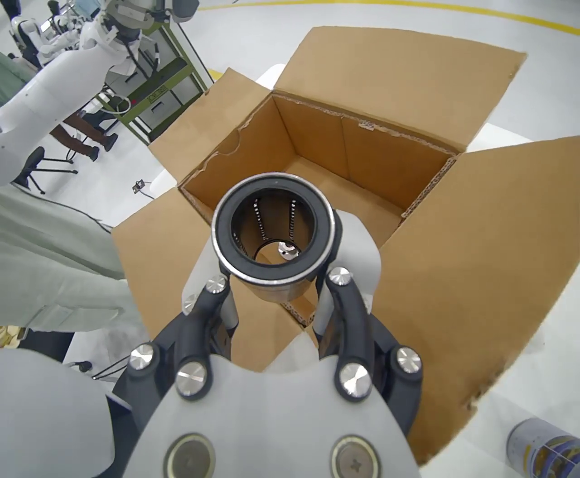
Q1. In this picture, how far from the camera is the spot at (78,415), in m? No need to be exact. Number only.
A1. 0.26

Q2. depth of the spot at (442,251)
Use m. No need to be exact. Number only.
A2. 0.15

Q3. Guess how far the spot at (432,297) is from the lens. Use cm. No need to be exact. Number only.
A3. 14

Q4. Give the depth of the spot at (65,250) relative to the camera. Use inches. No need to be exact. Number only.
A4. 22

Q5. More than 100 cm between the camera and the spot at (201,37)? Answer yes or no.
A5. yes

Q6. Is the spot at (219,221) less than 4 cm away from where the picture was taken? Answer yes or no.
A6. no

